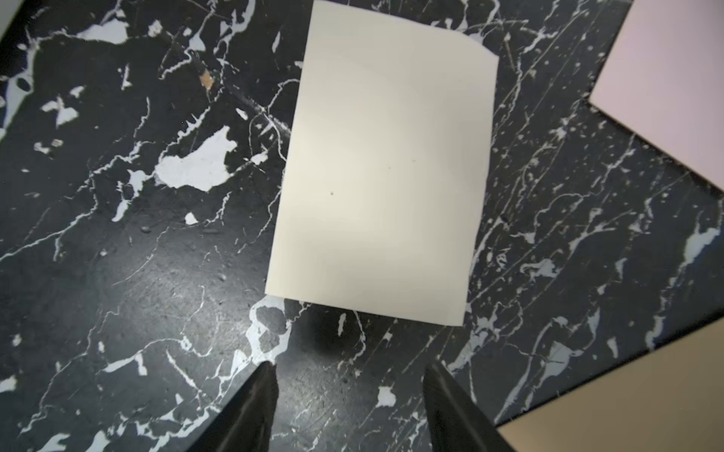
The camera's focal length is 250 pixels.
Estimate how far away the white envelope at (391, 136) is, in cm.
12.6
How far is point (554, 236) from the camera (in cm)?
14.4
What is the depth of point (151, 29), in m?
0.125
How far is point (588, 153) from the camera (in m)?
0.147
